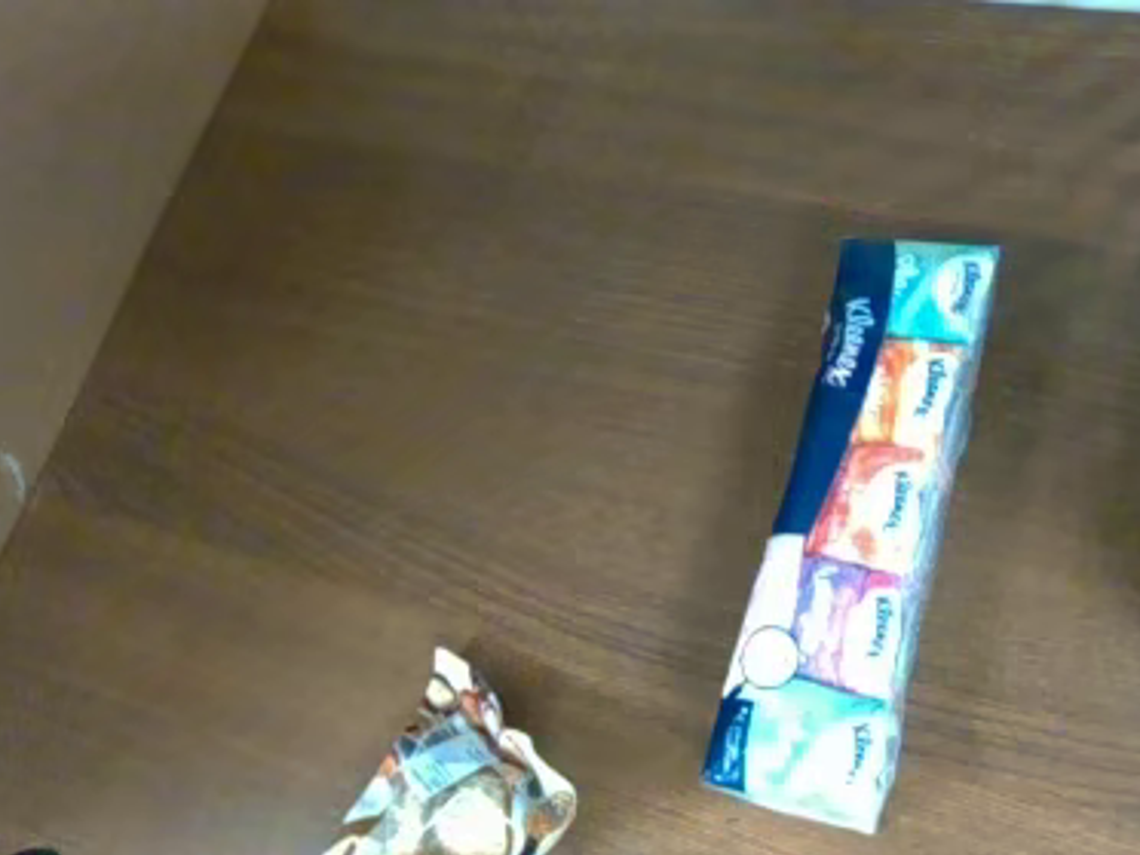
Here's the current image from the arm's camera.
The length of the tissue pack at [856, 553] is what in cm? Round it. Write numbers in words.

Twenty-seven centimetres.

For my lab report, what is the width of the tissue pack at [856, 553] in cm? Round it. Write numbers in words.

Seven centimetres.

